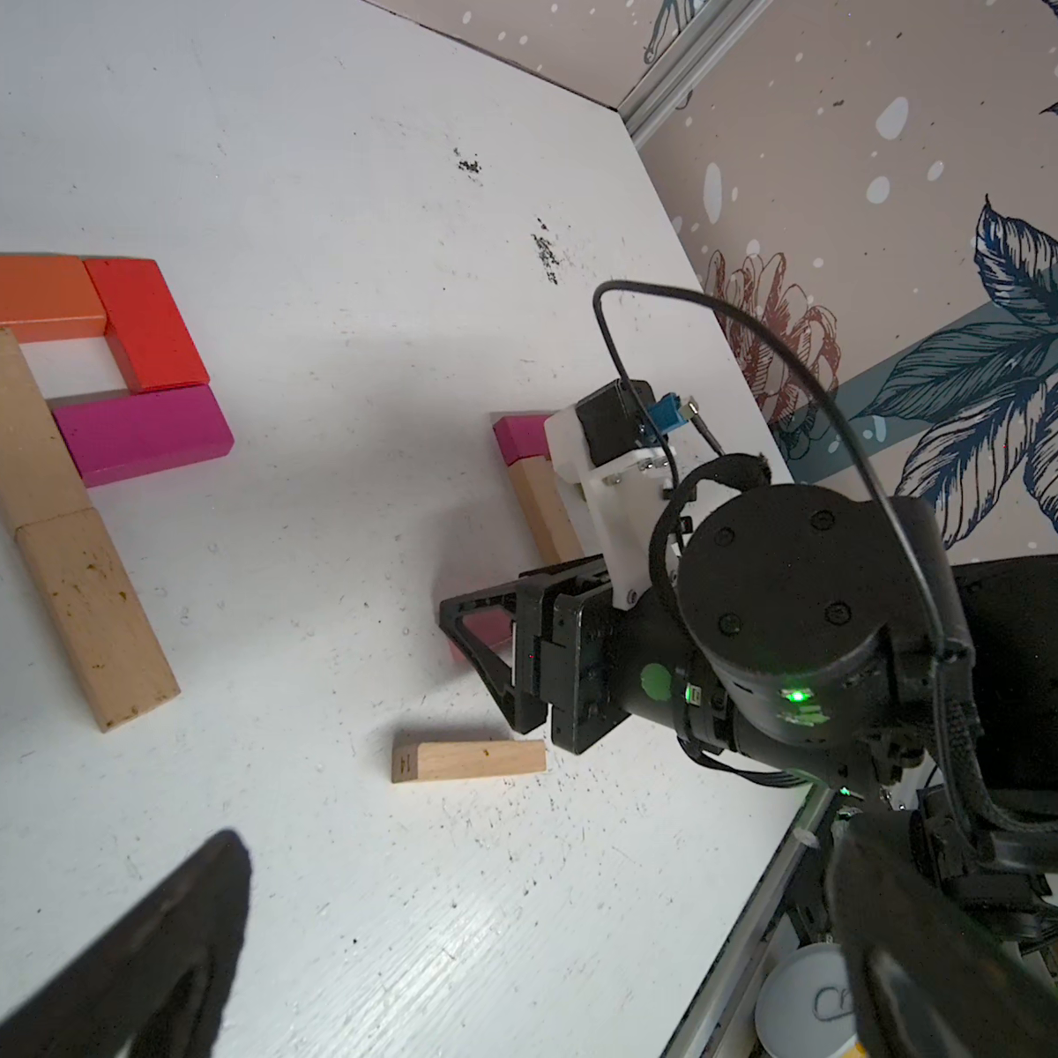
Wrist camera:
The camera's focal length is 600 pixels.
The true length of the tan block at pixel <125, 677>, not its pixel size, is 7.5 cm.
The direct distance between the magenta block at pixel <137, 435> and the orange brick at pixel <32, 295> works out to 6.4 cm.
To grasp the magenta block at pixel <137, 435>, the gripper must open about 3.2 cm.
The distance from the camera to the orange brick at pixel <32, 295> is 23.9 cm.
